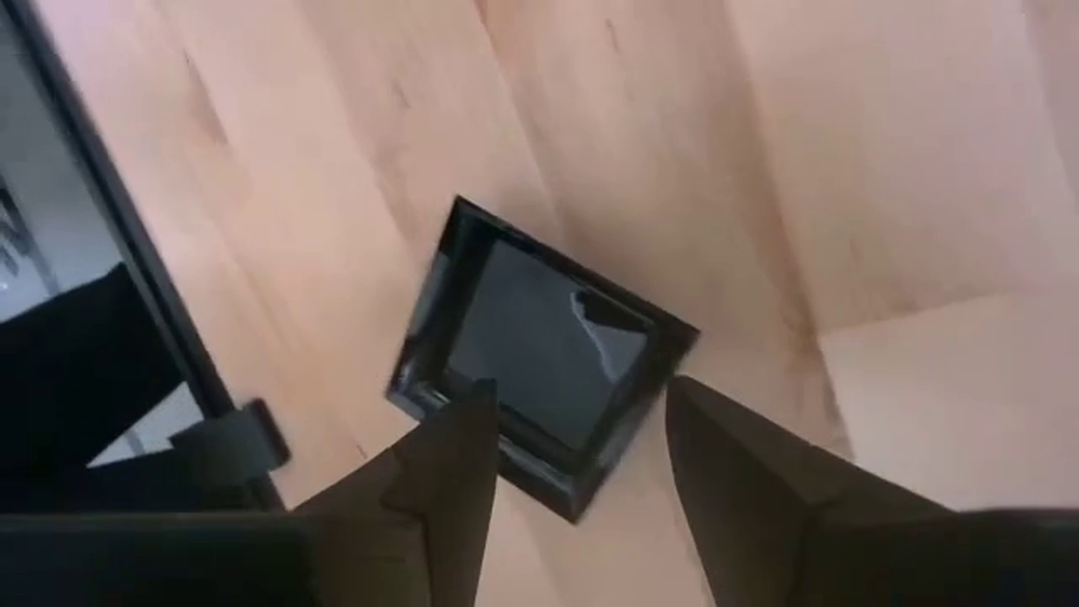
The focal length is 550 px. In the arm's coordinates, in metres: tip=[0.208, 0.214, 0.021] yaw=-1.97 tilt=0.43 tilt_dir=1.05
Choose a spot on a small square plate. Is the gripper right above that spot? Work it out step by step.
Small square plate: at (540, 365)
Spot straight below the gripper: (624, 356)
Offset right in the image ≈ -0.021 m
Offset up in the image ≈ -0.006 m
Image right, in the arm's axes = (cos(yaw), sin(yaw)) = (cos(-1.97), sin(-1.97)) = (-0.389, -0.921)
Image up, in the arm's axes = (-sin(yaw), cos(yaw)) = (0.921, -0.389)
Move = offset right * image right + offset up * image up = -0.021 * (-0.389, -0.921) + (-0.006) * (0.921, -0.389) = (0.003, 0.022) m
New position = tip + move = (0.208, 0.214) + (0.003, 0.022) = (0.211, 0.236) m
Distance to move = sqrt(0.003^2 + 0.022^2) = 0.022 m
Lined up (within 0.02 m)? 0.022 >= 0.02, so no
